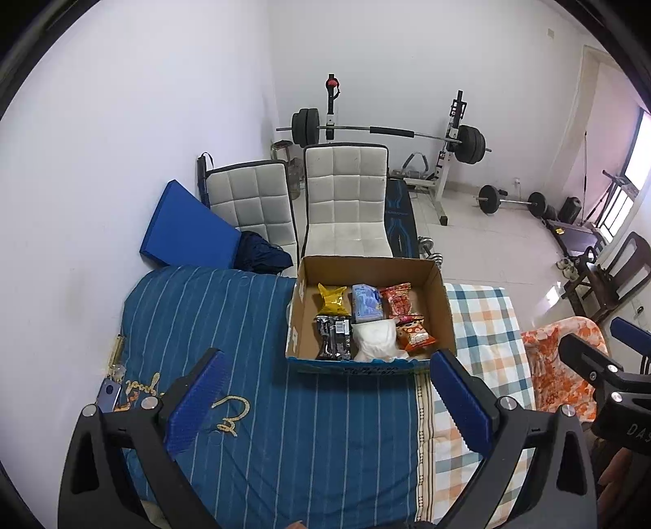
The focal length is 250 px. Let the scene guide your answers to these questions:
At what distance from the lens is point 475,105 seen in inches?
58.51

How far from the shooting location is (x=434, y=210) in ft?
6.575

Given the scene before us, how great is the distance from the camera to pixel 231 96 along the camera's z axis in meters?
1.022

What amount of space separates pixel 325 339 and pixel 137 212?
0.684 metres

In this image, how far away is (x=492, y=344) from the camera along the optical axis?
1.728 feet

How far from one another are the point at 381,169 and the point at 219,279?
849 mm

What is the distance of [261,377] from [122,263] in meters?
0.533

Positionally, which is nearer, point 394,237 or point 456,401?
point 456,401

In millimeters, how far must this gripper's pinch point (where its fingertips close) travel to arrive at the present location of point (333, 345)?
416

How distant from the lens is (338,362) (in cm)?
42.7

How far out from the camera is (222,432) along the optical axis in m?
0.424

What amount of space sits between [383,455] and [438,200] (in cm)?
209.1

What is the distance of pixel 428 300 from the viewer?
594mm

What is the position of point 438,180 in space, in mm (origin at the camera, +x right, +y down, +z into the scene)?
(989, -852, 1943)

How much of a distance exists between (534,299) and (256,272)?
6.273ft

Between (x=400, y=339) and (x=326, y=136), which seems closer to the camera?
(x=400, y=339)

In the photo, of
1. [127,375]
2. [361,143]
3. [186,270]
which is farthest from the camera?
[361,143]

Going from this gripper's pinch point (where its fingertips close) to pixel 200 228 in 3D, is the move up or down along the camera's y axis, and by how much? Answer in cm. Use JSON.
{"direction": "up", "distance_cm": 21.8}

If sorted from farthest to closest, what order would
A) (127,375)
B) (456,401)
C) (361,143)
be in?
(361,143) → (127,375) → (456,401)

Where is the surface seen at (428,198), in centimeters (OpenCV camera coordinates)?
(94.9, -72.5, 211.6)

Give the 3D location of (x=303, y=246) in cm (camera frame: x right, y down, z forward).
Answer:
(-11.0, -14.3, 118.3)

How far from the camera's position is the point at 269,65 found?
4.544ft

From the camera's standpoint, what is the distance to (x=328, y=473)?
379mm

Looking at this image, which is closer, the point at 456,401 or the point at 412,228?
the point at 456,401

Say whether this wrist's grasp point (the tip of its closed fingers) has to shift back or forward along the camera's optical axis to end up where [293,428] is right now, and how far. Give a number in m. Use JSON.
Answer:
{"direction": "forward", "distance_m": 0.310}

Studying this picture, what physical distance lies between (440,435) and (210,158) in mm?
1270

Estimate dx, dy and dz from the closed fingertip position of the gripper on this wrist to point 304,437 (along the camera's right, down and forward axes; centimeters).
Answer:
(-4.5, 29.2, 29.8)
